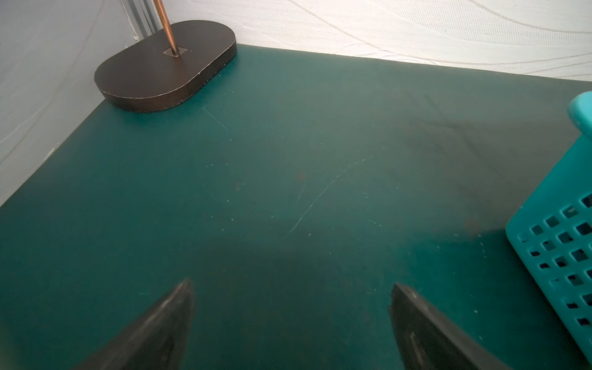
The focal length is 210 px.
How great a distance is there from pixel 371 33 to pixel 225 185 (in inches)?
13.53

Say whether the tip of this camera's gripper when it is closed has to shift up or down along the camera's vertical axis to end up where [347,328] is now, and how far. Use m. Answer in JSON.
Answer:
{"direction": "down", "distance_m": 0.041}

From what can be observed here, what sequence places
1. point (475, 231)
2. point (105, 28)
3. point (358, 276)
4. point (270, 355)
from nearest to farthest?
point (270, 355) → point (358, 276) → point (475, 231) → point (105, 28)

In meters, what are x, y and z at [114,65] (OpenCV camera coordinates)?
(-0.242, -0.145, 0.277)

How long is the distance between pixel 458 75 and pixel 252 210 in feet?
1.32

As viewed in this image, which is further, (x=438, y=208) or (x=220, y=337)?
(x=438, y=208)

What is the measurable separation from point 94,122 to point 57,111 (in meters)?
0.05

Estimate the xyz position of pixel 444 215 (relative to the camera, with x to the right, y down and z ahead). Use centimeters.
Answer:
(13.8, 2.9, 19.0)

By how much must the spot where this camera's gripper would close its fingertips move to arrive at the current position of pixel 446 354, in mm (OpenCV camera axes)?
(46, -2, -33)

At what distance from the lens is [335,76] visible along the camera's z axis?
1.050ft

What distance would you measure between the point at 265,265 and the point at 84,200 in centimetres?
17.0

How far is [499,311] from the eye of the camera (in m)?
0.15

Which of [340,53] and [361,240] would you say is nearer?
[361,240]

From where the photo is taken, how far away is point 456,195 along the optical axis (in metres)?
0.20

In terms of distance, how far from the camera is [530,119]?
285mm

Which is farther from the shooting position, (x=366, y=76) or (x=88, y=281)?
(x=366, y=76)

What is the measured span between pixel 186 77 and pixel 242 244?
224 millimetres

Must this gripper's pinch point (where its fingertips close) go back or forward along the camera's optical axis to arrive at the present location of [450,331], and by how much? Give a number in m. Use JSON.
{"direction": "back", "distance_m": 0.028}

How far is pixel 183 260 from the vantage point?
156 mm

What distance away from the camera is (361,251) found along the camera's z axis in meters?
0.17

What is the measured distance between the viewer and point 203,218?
0.18 m

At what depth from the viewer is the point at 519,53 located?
1.153ft

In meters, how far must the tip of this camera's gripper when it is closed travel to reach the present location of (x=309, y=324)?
0.06

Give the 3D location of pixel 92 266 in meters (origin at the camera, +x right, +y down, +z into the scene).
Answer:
(-0.147, 0.058, 0.150)

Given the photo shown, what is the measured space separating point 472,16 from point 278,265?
451 millimetres

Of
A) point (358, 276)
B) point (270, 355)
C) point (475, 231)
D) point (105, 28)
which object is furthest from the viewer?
point (105, 28)

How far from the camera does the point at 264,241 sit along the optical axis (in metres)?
0.17
